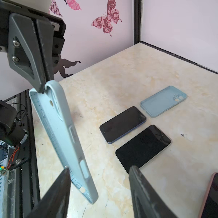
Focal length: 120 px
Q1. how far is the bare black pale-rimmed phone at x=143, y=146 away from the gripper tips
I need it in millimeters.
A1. 278 mm

